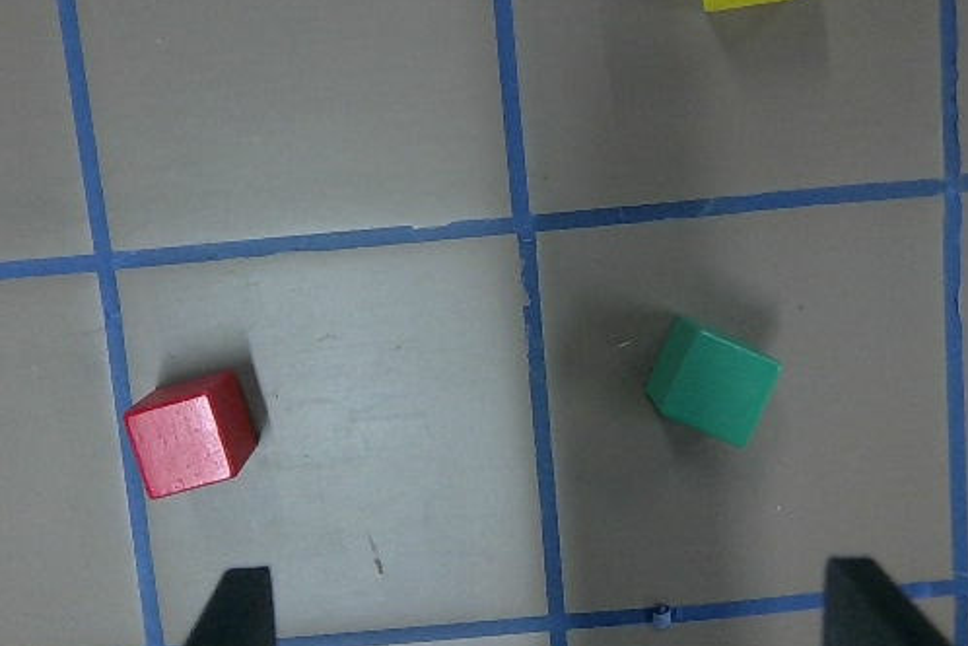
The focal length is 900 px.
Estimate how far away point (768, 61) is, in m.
0.497
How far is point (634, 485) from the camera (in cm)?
52.7
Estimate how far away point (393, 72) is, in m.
0.499
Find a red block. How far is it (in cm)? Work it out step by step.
Location: (191, 430)
Edge pixels: (134, 452), (249, 416)
Size in the image = √((249 − 134)² + (452 − 416)²) = 121 px
Actual size ≈ 6.3 cm
Distance from the camera = focal length × actual size / size in the image = 900 × 6.3 / 121 = 46.9 cm
